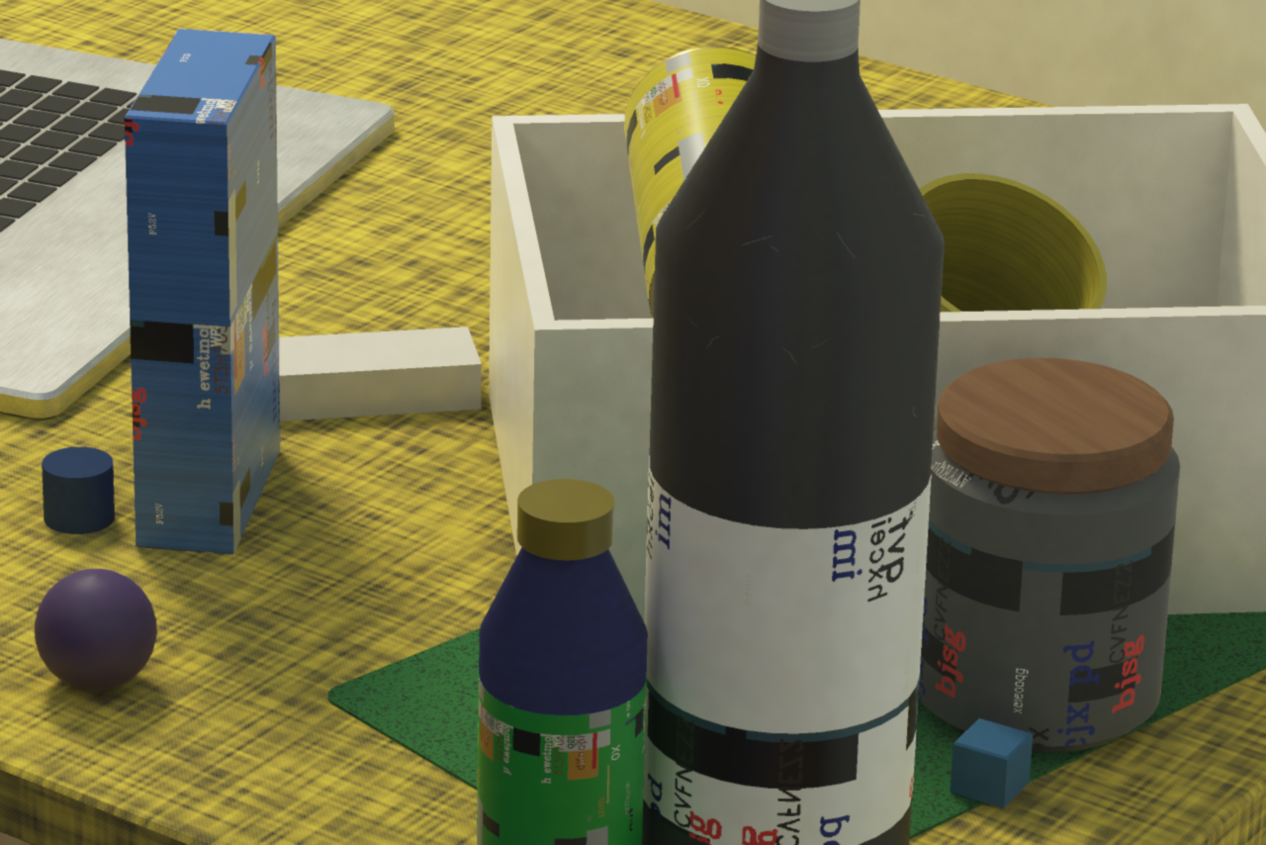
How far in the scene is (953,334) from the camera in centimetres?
159.8

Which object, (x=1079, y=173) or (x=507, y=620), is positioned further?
(x=1079, y=173)

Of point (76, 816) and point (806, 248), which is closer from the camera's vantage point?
point (806, 248)

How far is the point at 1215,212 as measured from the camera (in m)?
1.80

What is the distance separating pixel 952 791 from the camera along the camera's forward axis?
60.42 inches

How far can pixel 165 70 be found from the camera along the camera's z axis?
1.65 metres

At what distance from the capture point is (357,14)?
220.0cm

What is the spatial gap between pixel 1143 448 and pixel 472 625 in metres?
0.27

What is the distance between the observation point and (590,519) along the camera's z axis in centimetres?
138.4

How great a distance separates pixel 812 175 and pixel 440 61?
0.83m

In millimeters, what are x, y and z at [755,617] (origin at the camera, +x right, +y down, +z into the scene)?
(37, 60, 1385)

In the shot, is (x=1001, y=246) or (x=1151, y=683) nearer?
(x=1151, y=683)

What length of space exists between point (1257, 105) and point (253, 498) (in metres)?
0.57

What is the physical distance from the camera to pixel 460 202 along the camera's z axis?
1992mm

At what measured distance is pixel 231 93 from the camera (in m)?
1.63

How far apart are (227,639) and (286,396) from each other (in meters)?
0.18

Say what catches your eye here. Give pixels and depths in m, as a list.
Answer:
- cylinder (78, 490): 1.688 m
- bottle (562, 682): 1.393 m

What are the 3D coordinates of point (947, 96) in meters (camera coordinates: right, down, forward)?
(0.147, -0.153, 2.121)
